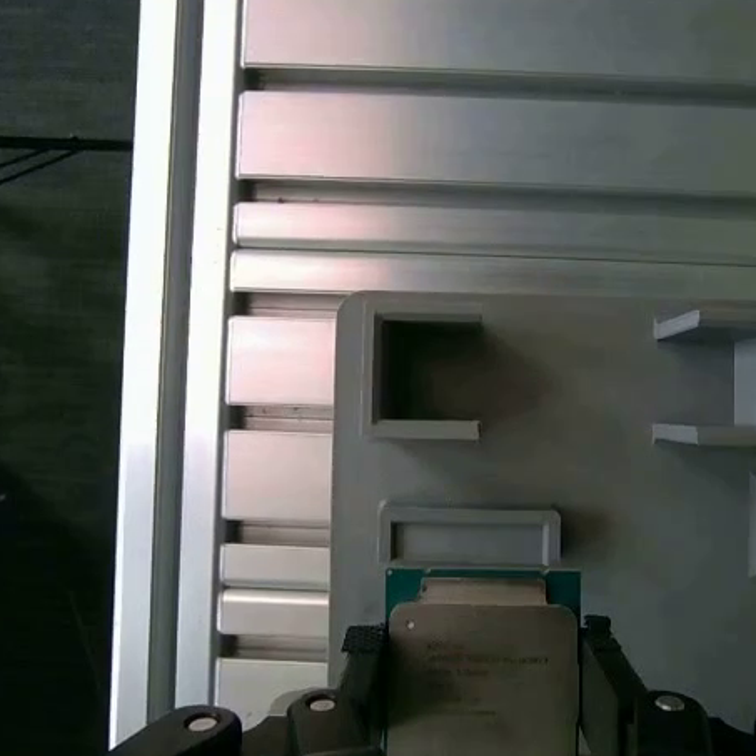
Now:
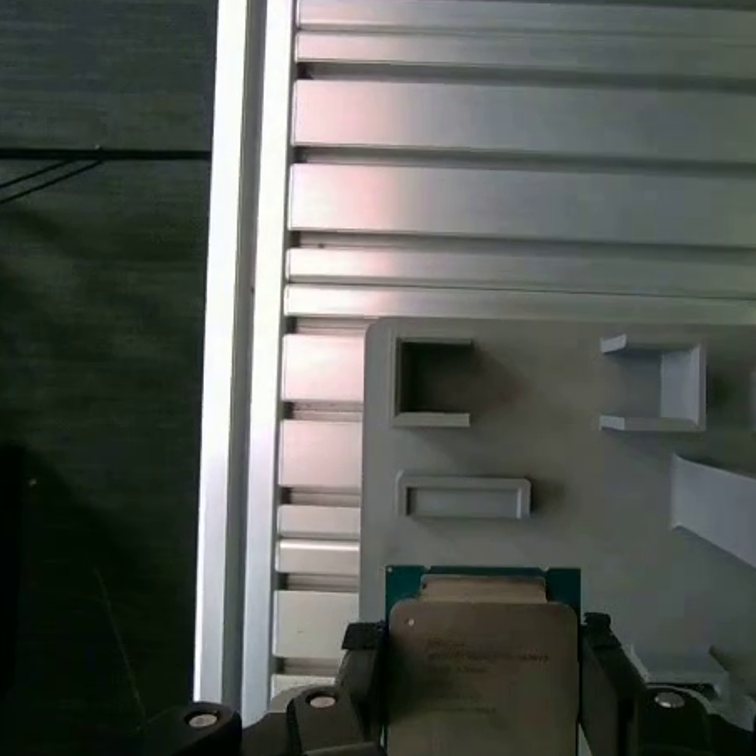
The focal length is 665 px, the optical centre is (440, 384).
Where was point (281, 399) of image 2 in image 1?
[226, 402]
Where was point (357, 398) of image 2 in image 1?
[327, 400]
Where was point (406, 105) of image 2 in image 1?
[392, 14]
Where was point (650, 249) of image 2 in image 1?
[714, 203]
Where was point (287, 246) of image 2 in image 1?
[236, 199]
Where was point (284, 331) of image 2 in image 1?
[230, 311]
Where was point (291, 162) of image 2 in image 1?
[240, 89]
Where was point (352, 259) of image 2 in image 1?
[321, 217]
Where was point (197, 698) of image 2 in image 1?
out of view
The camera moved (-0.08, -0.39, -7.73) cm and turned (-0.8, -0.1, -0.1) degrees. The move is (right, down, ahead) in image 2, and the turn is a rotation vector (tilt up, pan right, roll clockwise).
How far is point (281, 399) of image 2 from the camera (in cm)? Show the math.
Match in image 1: (226, 402)
Lens distortion: small
With the camera's turn undone = (226, 402) rotated by (0.8, 0.1, 0.1) degrees = (227, 392)
Shift in x = 227 − 281 = -54 px
Pixels from centre = 227 − 440 = -213 px
Depth = (focal length × move right − pixels from centre × move ahead) / shift = (665 × (-0.08) − (-213) × (-7.73)) / (-54) = (-53.2 − 1646.49) / (-54) = -1699.69 / (-54) = 31.5 cm
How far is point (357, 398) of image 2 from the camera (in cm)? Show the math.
Match in image 1: (327, 400)
Lens distortion: small
With the camera's turn undone = (327, 400) rotated by (0.8, 0.1, 0.1) degrees = (328, 391)
Shift in x = 328 − 357 = -29 px
Pixels from centre = 328 − 440 = -112 px
Depth = (focal length × move right − pixels from centre × move ahead) / shift = (665 × (-0.08) − (-112) × (-7.73)) / (-29) = (-53.2 − 865.76) / (-29) = -918.96 / (-29) = 31.7 cm
